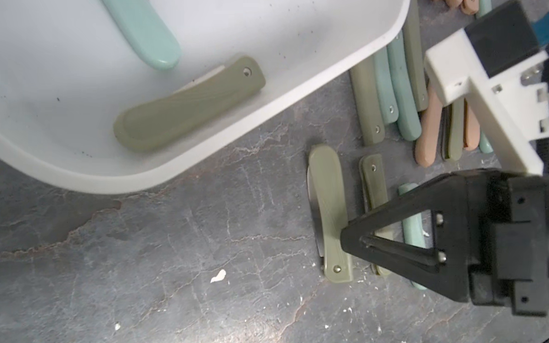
Tell me the distance between the camera and the point at (282, 233). No need to be exact.
22 cm
Tell me the distance between the camera and the point at (416, 314). No need to be exact.
30 cm
Tell me the distance between the camera and the point at (322, 81). No need to be exact.
16 cm
Tell me the distance between the camera and the point at (61, 340). No need to be exact.
14 cm
Tell me the distance between the camera and the point at (244, 203). No need to be exact.
21 cm
